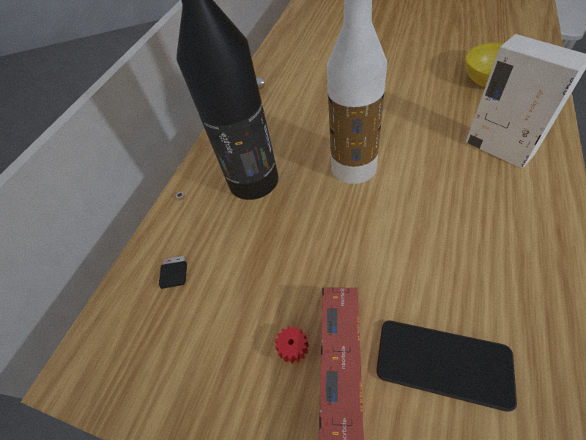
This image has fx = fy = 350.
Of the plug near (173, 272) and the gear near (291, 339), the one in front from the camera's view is the gear.
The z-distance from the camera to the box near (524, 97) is 48.0 centimeters.
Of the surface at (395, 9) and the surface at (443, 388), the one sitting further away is the surface at (395, 9).
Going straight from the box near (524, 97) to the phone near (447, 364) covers 37.0 centimeters.
